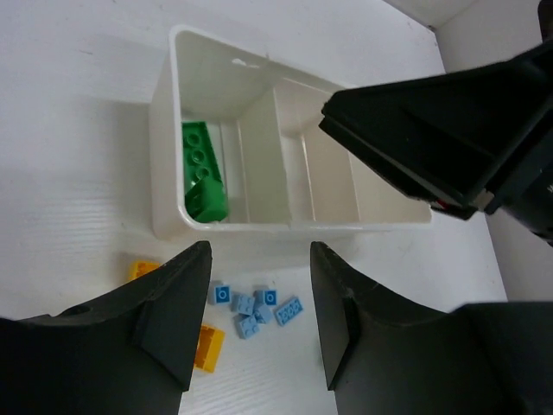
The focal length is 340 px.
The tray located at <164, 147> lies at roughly 230 millimeters from the camera.
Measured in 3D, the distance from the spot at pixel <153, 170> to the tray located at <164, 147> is 48 millimeters.
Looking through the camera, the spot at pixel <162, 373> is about 85 millimeters away.
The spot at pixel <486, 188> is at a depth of 164 millimeters.
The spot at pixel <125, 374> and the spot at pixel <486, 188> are 170 millimeters apart.
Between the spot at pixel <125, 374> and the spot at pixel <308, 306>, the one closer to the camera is the spot at pixel <125, 374>.
